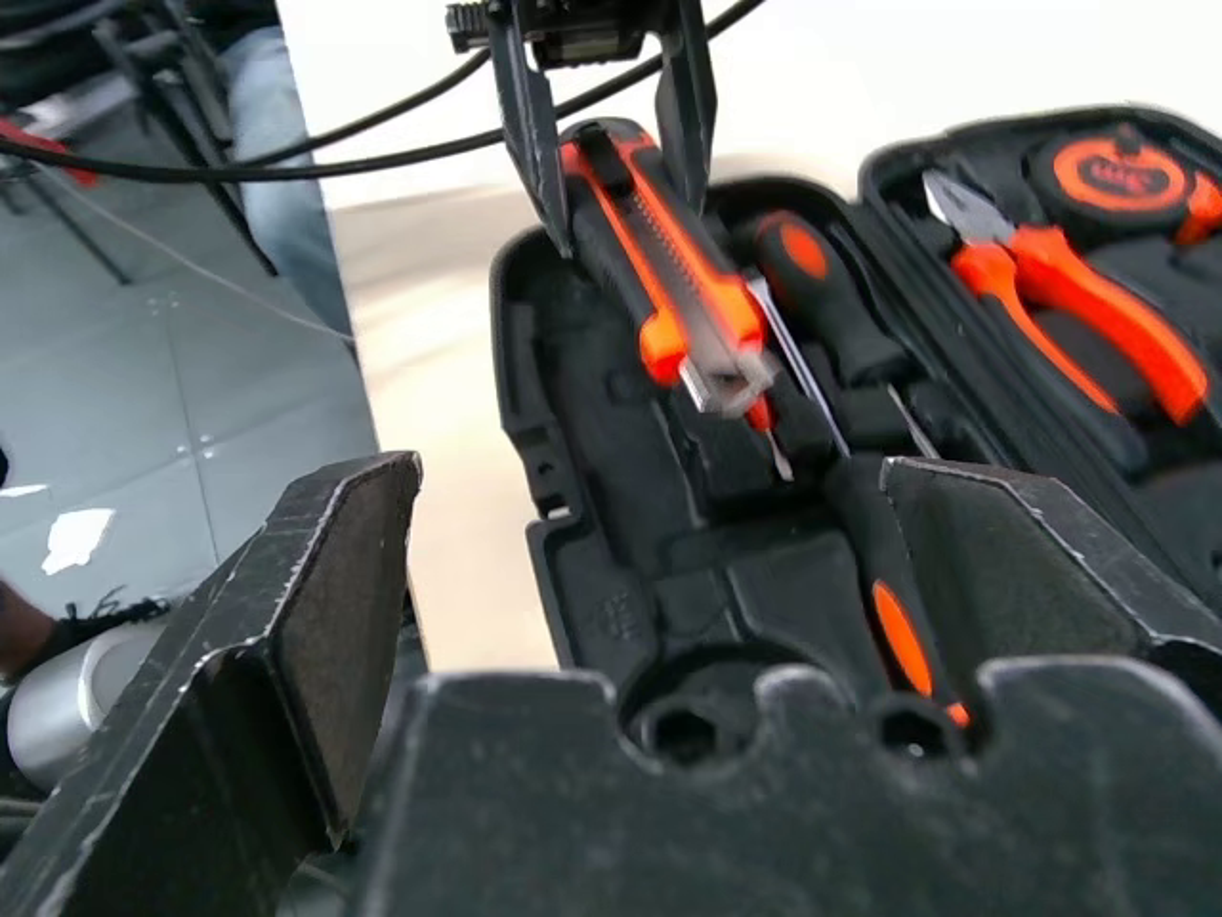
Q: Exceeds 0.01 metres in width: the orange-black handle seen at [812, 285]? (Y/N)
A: Y
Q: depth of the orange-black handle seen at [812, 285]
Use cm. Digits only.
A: 26.6
